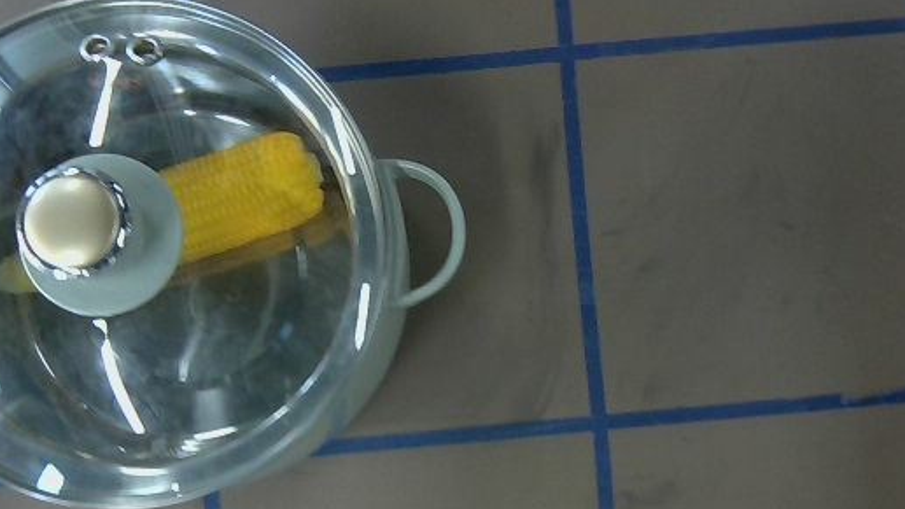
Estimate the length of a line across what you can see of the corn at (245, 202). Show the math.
Physical span: about 4.8 cm
Endpoints: (227, 149), (258, 238)
Span in pixels = sqrt((258 - 227)^2 + (238 - 149)^2) = 94 px
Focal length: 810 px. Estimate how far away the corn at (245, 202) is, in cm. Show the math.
Distance = focal length * physical span / span in pixels = 810 * 4.8 / 94 = 41.4 cm
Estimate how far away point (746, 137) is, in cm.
50.9
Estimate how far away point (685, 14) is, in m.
0.51
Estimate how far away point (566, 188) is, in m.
0.51
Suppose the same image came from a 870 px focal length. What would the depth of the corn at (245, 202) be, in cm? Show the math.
Distance = focal length * physical span / span in pixels = 870 * 4.8 / 94 = 44.4 cm
